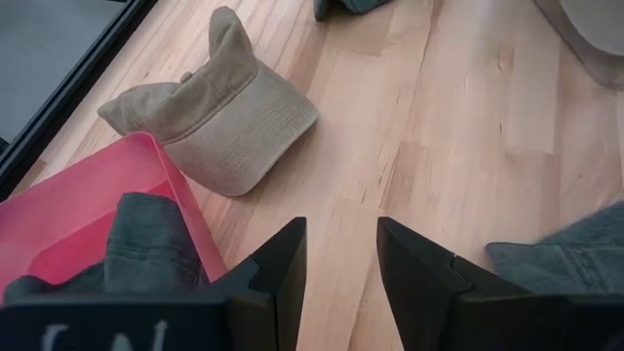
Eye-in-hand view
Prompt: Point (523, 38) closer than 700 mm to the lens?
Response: Yep

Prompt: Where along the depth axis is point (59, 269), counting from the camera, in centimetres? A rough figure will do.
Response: The camera is 30 cm from point (59, 269).

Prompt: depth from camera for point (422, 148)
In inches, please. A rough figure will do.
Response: Depth: 12 in.

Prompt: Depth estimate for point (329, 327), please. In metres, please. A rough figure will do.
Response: It's 0.25 m away.

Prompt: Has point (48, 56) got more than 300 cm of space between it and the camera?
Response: Nope

